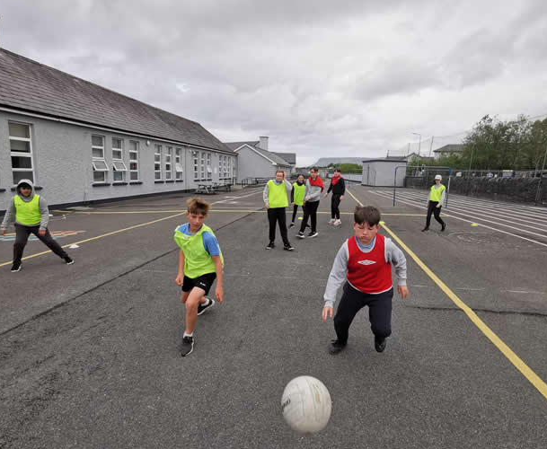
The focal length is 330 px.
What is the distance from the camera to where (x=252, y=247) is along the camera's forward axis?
28.5 ft

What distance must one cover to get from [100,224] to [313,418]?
39.7 ft

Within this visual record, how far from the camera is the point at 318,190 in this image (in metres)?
9.45

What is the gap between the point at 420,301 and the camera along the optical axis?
5019mm

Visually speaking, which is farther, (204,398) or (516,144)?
(516,144)

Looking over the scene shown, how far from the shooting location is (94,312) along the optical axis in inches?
185

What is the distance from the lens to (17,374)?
3.28 m

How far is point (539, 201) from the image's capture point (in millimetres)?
20640

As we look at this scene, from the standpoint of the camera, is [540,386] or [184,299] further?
[184,299]

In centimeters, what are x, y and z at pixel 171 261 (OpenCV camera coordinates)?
(-220, 82, 721)

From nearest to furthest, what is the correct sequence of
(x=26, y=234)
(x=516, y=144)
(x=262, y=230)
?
(x=26, y=234) < (x=262, y=230) < (x=516, y=144)

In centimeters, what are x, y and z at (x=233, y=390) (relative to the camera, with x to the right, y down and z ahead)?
(-36, 151, 297)

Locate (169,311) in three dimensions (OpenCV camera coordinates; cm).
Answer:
(-146, 123, 470)

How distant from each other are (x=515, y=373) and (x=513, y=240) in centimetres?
857

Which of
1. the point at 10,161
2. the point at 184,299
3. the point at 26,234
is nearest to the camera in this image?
the point at 184,299

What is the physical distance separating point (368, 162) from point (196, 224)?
50151 mm

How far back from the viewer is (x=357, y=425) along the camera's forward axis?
2517 mm

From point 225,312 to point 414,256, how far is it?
17.1 ft

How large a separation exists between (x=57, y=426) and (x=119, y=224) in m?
10.3

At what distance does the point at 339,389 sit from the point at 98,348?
2663mm

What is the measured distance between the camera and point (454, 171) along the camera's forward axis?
43.3m

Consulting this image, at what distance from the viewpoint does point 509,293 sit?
5358 mm

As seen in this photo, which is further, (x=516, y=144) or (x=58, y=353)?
(x=516, y=144)
